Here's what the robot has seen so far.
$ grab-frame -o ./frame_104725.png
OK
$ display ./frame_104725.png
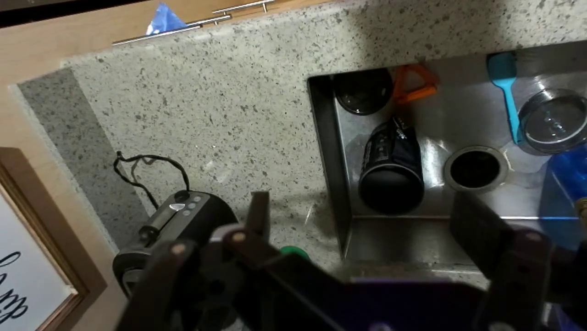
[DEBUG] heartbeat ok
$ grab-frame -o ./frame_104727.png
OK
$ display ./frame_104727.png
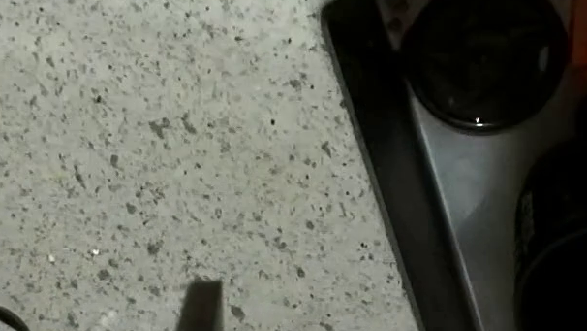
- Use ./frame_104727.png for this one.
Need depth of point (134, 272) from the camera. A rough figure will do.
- Around 462 millimeters.
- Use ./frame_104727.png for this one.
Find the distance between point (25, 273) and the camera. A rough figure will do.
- Around 490 millimeters.
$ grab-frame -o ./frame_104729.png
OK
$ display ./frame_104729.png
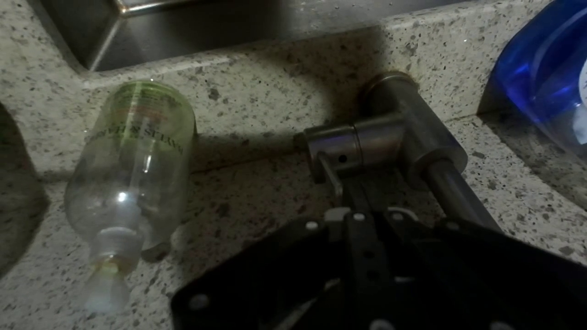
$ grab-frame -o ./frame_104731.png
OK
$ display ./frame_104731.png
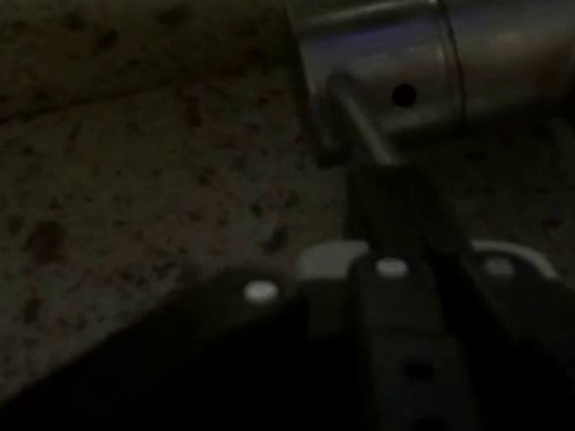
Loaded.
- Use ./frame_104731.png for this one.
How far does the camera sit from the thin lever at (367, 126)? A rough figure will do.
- Around 229 millimeters.
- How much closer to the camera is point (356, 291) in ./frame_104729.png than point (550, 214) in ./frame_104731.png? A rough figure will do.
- 206 millimeters.
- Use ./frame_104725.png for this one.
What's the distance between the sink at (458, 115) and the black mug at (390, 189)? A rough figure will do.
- Around 221 millimeters.
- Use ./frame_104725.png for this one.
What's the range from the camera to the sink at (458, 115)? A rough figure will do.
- Around 638 millimeters.
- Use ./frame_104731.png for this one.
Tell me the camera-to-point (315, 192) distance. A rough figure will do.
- Around 299 millimeters.
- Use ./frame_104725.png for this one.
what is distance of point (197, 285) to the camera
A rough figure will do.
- Around 110 millimeters.
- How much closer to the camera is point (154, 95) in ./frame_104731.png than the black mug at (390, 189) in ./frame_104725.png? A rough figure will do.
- 220 millimeters.
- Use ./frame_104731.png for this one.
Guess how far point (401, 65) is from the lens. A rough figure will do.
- Around 247 millimeters.
